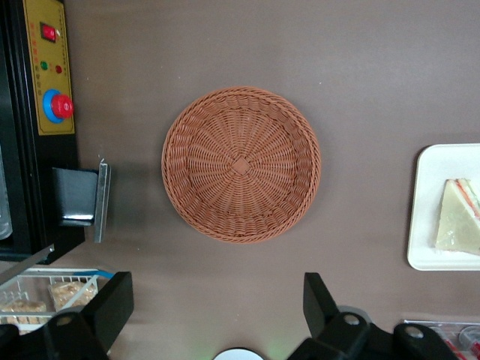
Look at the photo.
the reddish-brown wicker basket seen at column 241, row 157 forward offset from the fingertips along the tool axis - 417 millimeters
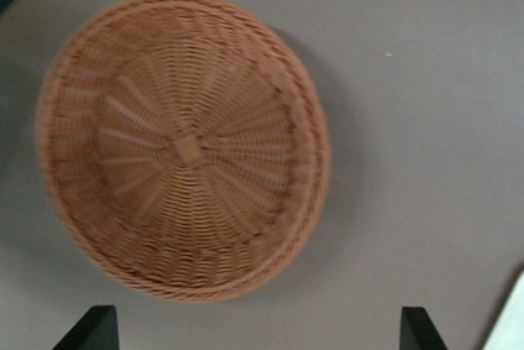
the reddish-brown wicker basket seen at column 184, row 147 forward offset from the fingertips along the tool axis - 324 millimeters
